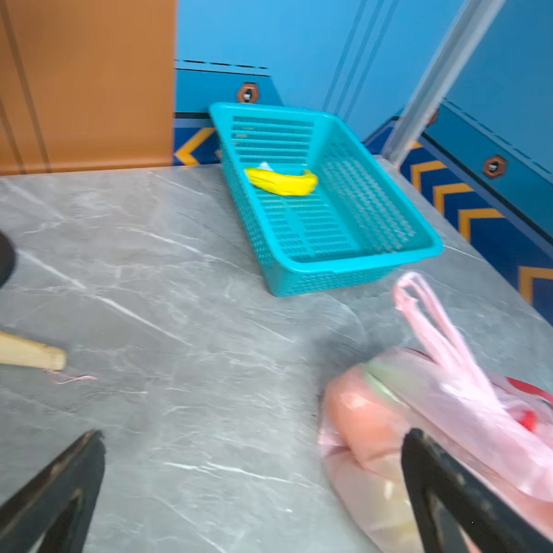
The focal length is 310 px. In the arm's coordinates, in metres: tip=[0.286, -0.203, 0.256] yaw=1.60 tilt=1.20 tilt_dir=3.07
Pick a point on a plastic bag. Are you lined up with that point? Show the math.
Plastic bag: at (549, 459)
Spot straight below the gripper: (183, 526)
Error right in the picture ~ 0.250 m
Error up in the picture ~ 0.027 m
Picture right, in the arm's axes = (cos(yaw), sin(yaw)) = (cos(1.60), sin(1.60)) = (-0.029, 1.000)
Picture up, in the arm's axes = (-sin(yaw), cos(yaw)) = (-1.000, -0.029)
Move = error right * picture right + error up * picture up = 0.250 * (-0.029, 1.000) + 0.027 * (-1.000, -0.029) = (-0.034, 0.249) m
Target = tip + move = (0.286, -0.203) + (-0.034, 0.249) = (0.252, 0.046) m
Length of the move = sqrt((-0.034)**2 + 0.249**2) = 0.251 m
Lined up (within 0.02 m)? 0.251 >= 0.02, so no
